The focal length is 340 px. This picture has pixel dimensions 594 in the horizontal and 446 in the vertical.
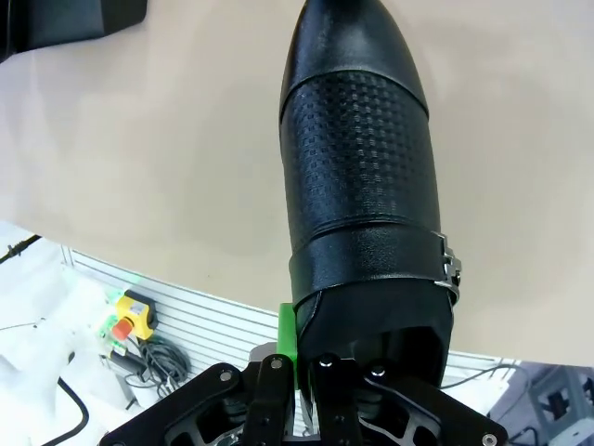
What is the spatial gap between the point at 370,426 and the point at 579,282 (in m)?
0.341

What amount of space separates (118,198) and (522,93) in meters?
0.452

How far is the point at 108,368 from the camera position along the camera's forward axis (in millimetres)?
924

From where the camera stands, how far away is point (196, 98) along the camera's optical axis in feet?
0.988

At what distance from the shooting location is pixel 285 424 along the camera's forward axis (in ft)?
0.262

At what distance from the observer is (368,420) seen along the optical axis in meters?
0.100

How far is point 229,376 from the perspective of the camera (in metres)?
0.099

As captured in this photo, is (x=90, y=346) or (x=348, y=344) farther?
(x=90, y=346)

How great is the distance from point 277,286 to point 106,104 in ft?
0.958

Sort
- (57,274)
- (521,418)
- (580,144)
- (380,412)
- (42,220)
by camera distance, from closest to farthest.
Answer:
1. (380,412)
2. (580,144)
3. (42,220)
4. (57,274)
5. (521,418)

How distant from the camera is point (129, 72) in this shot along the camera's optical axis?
0.303 meters

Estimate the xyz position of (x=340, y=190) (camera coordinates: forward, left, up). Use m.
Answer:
(0.124, -0.016, 0.015)

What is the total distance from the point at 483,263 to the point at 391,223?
9.57 inches

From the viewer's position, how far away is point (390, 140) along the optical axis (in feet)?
0.418

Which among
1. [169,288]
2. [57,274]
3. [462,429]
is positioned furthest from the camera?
[57,274]

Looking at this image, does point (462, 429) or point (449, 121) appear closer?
point (462, 429)

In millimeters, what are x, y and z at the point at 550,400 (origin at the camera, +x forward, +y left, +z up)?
(1263, -1357, -910)

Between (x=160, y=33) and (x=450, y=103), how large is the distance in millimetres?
279

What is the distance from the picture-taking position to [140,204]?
380 millimetres

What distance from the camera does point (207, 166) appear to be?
1.092 ft

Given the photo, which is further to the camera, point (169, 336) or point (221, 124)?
point (169, 336)

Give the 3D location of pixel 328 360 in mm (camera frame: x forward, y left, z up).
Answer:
(106, -10, -43)

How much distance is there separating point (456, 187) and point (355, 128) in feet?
0.624
